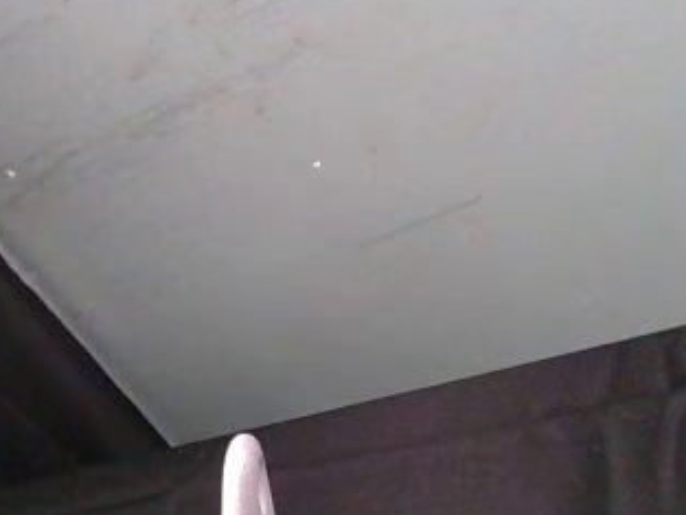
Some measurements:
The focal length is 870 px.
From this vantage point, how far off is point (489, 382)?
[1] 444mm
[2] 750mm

1

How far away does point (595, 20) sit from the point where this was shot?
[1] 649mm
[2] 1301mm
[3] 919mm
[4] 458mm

1

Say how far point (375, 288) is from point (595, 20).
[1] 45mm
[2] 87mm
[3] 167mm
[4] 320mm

4

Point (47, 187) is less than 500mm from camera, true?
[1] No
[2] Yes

1

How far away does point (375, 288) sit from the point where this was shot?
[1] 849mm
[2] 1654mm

1

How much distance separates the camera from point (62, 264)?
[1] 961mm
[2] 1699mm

1

